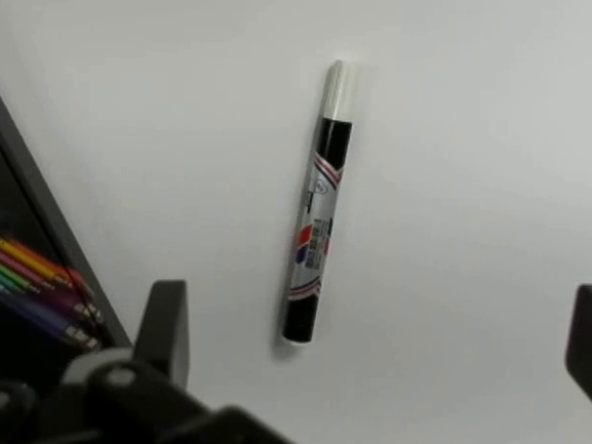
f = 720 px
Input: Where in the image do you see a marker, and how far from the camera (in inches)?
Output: (317,206), 14.1 inches
